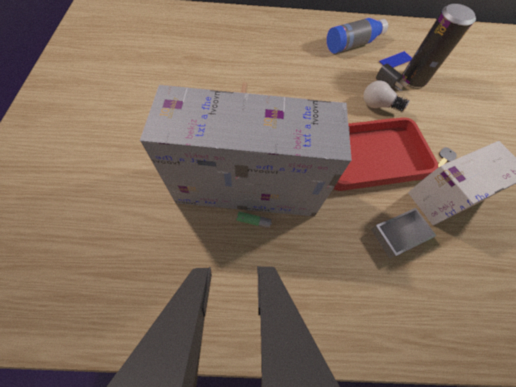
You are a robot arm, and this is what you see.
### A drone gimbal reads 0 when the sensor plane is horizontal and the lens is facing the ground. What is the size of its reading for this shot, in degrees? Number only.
26

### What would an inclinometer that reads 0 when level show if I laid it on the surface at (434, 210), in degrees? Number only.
90

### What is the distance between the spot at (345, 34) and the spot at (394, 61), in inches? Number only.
5.0

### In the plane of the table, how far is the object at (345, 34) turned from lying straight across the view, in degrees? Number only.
25

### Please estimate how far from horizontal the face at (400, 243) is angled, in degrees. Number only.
0

